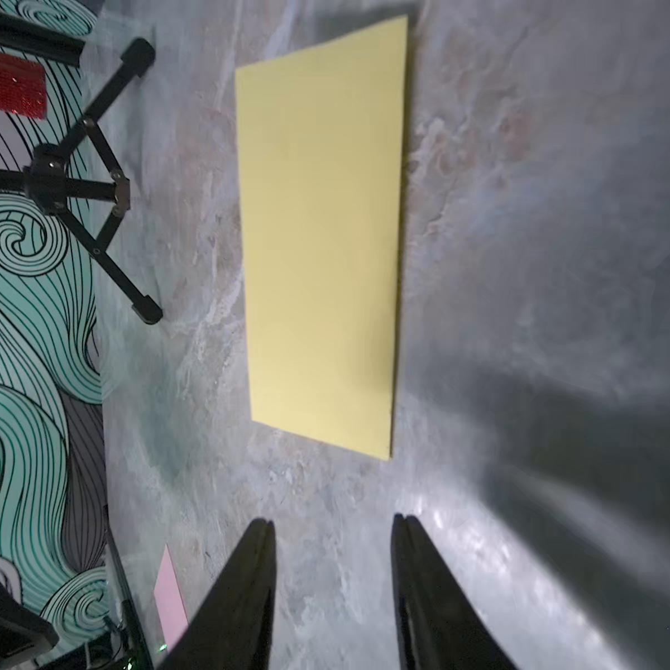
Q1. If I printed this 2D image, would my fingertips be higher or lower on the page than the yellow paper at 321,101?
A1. The fingertips are lower in the 2D image.

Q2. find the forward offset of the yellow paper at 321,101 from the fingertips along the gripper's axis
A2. 8 centimetres forward.

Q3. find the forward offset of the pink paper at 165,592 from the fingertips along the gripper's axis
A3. 17 centimetres forward.

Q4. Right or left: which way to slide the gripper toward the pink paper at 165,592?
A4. Left, as far as I can tell.

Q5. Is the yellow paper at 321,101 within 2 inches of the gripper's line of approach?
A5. nope

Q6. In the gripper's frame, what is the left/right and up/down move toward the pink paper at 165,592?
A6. Shift 17 centimetres left and 31 centimetres down.

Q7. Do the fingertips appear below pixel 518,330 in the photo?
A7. Yep.

